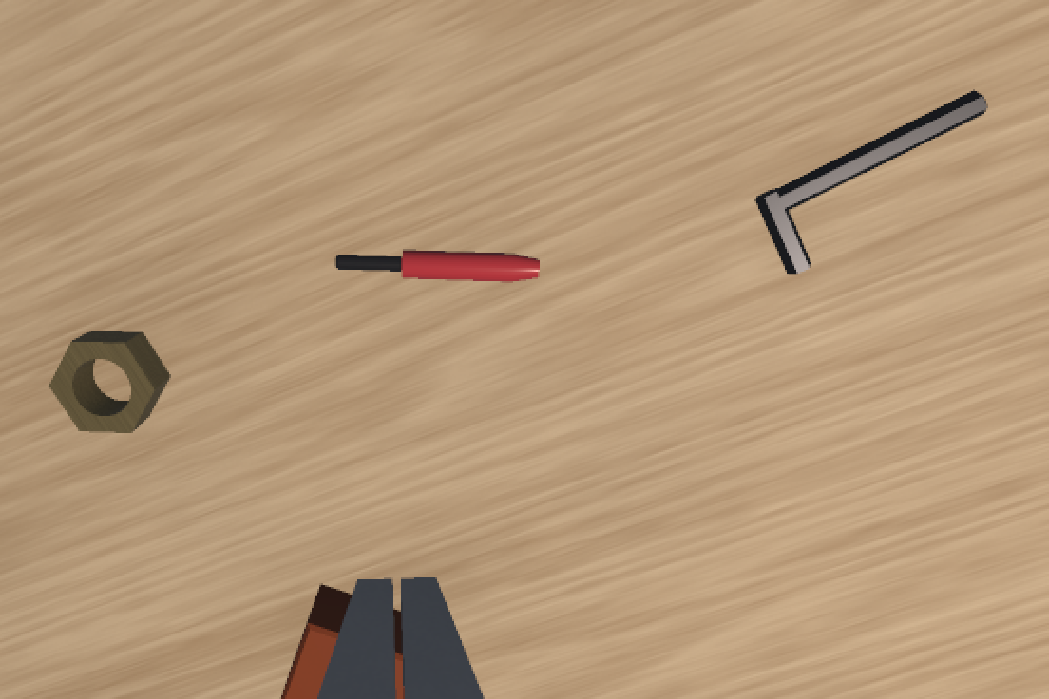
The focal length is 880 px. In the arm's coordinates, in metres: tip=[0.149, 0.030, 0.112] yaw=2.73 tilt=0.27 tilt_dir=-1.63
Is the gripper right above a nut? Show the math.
Nut: pixel (92, 397)
Spot straight below the gripper: (433, 372)
Offset right in the image: about -0.097 m
Offset up in the image: about -0.006 m
Image right, in the arm's axes = (cos(yaw), sin(yaw)) = (cos(2.73), sin(2.73)) = (-0.916, 0.400)
Image up, in the arm's axes = (-sin(yaw), cos(yaw)) = (-0.400, -0.916)
Move = offset right * image right + offset up * image up = -0.097 * (-0.916, 0.400) + (-0.006) * (-0.400, -0.916) = (0.091, -0.033) m
New position = tip + move = (0.149, 0.030) + (0.091, -0.033) = (0.240, -0.003) m
Distance to move = sqrt(0.091^2 + (-0.033)^2) = 0.097 m
Lined up (within 0.02 m)? 0.097 >= 0.02, so no
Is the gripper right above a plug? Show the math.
Plug: pixel (447, 264)
Spot straight below the gripper: (433, 372)
Offset right in the image: about 0.004 m
Offset up in the image: about 0.031 m
Image right, in the arm's axes = (cos(yaw), sin(yaw)) = (cos(2.73), sin(2.73)) = (-0.916, 0.400)
Image up, in the arm's axes = (-sin(yaw), cos(yaw)) = (-0.400, -0.916)
Move = offset right * image right + offset up * image up = 0.004 * (-0.916, 0.400) + 0.031 * (-0.400, -0.916) = (-0.016, -0.027) m
New position = tip + move = (0.149, 0.030) + (-0.016, -0.027) = (0.133, 0.003) m
Distance to move = sqrt((-0.016)^2 + (-0.027)^2) = 0.031 m
Lined up (within 0.02 m)? 0.031 >= 0.02, so no
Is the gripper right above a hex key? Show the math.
Hex key: pixel (852, 168)
Spot straight below the gripper: (433, 372)
Offset right in the image: about 0.105 m
Offset up in the image: about 0.055 m
Image right, in the arm's axes = (cos(yaw), sin(yaw)) = (cos(2.73), sin(2.73)) = (-0.916, 0.400)
Image up, in the arm's axes = (-sin(yaw), cos(yaw)) = (-0.400, -0.916)
Move = offset right * image right + offset up * image up = 0.105 * (-0.916, 0.400) + 0.055 * (-0.400, -0.916) = (-0.118, -0.008) m
New position = tip + move = (0.149, 0.030) + (-0.118, -0.008) = (0.031, 0.022) m
Distance to move = sqrt((-0.118)^2 + (-0.008)^2) = 0.118 m
Lined up (within 0.02 m)? 0.118 >= 0.02, so no
